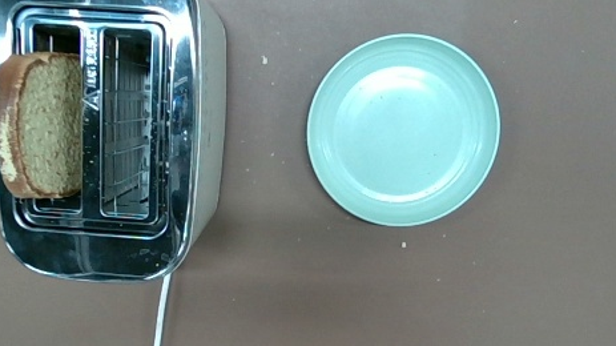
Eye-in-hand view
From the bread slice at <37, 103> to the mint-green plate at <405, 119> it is 36 centimeters.
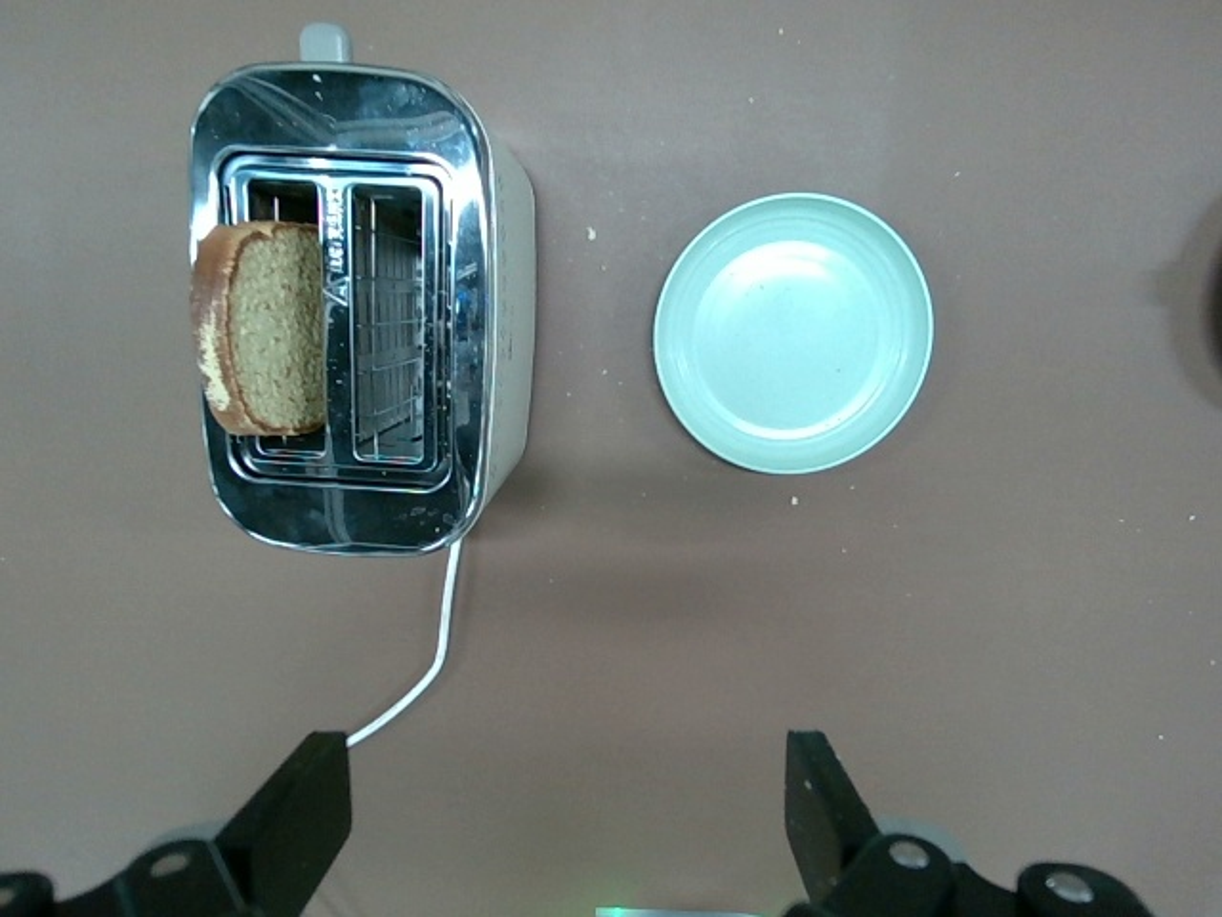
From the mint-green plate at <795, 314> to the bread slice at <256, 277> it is 36 centimeters.
